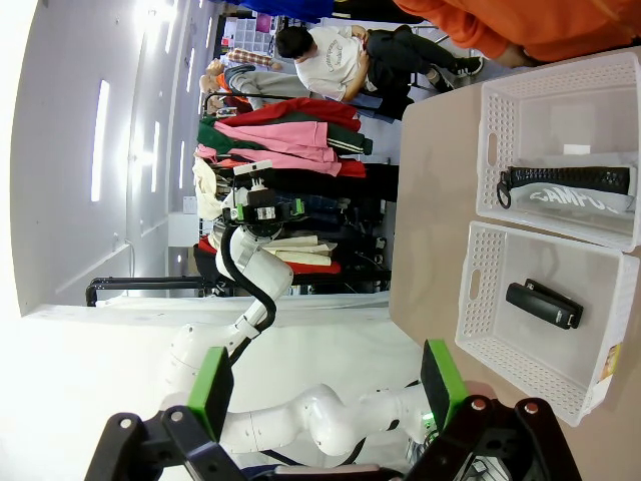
more distant: the spot at <73, 113> or the spot at <153, 356> - the spot at <73, 113>
the spot at <259, 264> range from camera - 0.75 m
proximity winner the spot at <317, 275> vs the spot at <206, 412> - the spot at <206, 412>
depth at the spot at <360, 46> - 1.86 m
